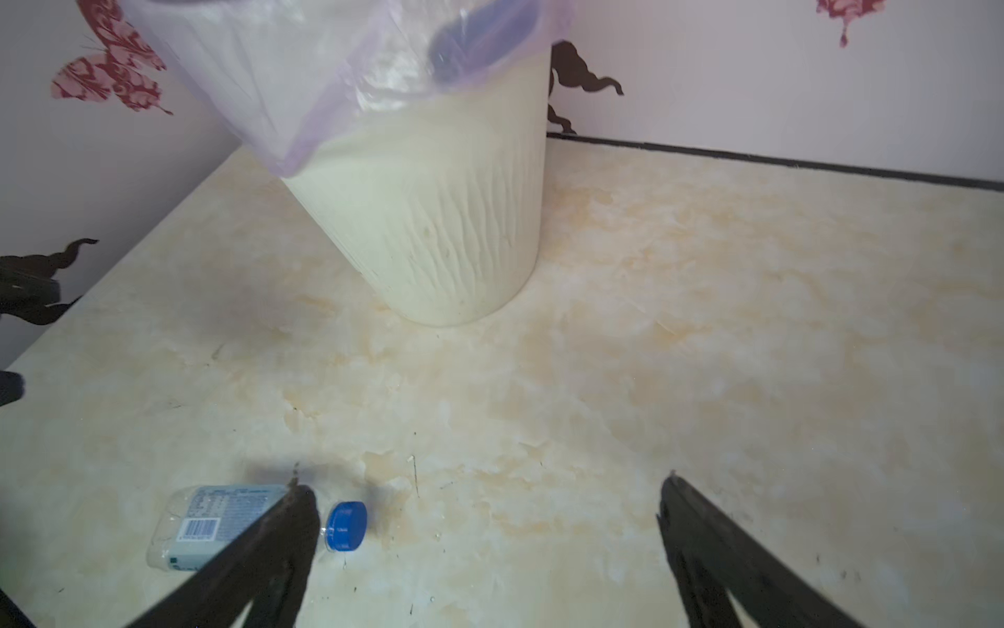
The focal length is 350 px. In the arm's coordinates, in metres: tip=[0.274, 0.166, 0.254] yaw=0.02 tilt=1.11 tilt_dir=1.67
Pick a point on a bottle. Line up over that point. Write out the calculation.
Bottle: pixel (207, 515)
Going straight down, the gripper lands at: (529, 550)
Offset right in the image ≈ -0.246 m
Offset up in the image ≈ 0.022 m
Image right, in the arm's axes = (cos(yaw), sin(yaw)) = (cos(0.02), sin(0.02)) = (1.000, 0.020)
Image up, in the arm's axes = (-sin(yaw), cos(yaw)) = (-0.020, 1.000)
Move = offset right · image right + offset up · image up = -0.246 · (1.000, 0.020) + 0.022 · (-0.020, 1.000) = (-0.246, 0.017) m
Target = tip + move = (0.274, 0.166) + (-0.246, 0.017) = (0.028, 0.183) m
Length of the move = √((-0.246)² + 0.017²) = 0.247 m
Lined up to begin with (within 0.02 m)? 0.247 ≥ 0.02, so no
